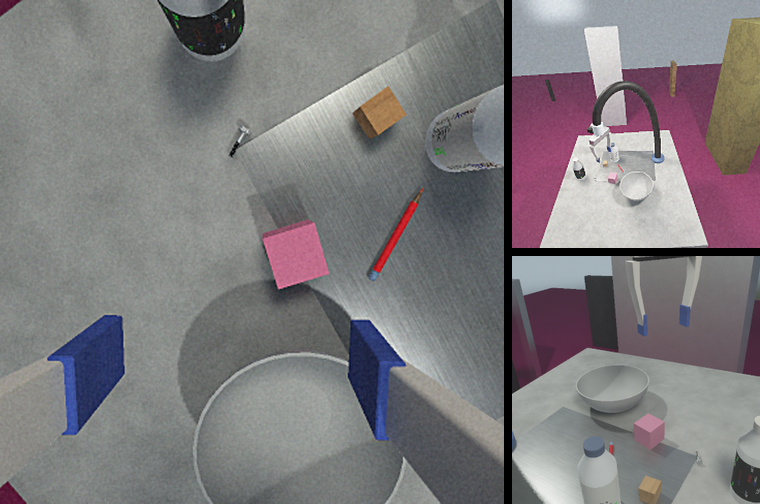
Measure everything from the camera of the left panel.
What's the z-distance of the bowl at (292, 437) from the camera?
40.4 centimeters.
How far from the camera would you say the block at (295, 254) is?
33.3 centimeters.
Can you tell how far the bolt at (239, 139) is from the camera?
35.9 centimeters.
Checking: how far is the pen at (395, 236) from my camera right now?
36.7 centimeters.
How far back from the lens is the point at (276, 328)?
39.2 centimeters.
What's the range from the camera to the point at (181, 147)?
36.9 centimeters.
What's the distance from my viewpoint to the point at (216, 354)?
39.8 centimeters.
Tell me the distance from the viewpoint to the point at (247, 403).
39.6 centimeters.
